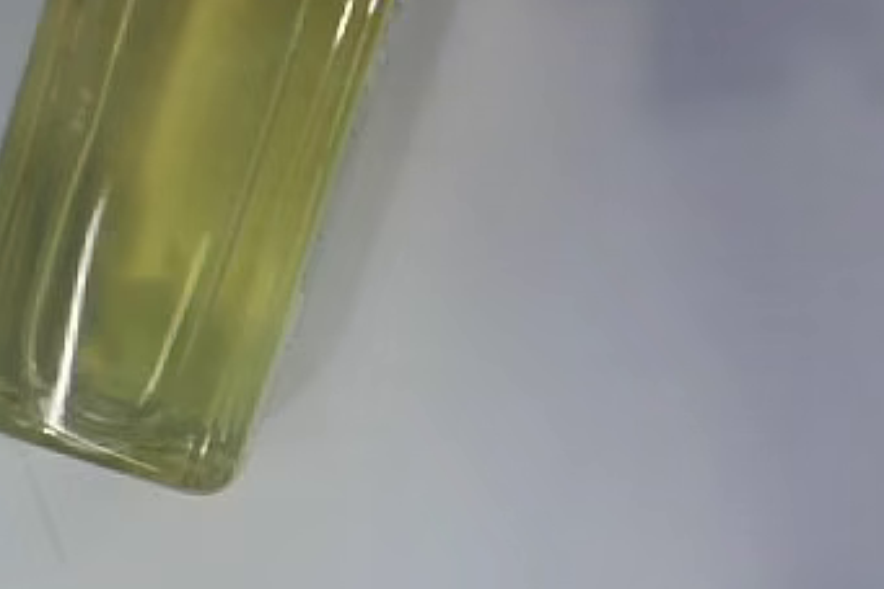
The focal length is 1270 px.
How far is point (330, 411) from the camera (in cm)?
29.4
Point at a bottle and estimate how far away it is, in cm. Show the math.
Location: (211, 27)
Opposite edges: (16, 101), (321, 202)
Size in the image = √((321 − 16)² + (202 − 101)²) = 321 px
Physical size ≈ 5.6 cm
Distance = focal length × physical size / size in the image = 1270 × 5.6 / 321 = 22.2 cm
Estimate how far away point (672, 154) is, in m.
0.290
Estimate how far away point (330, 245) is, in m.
0.287
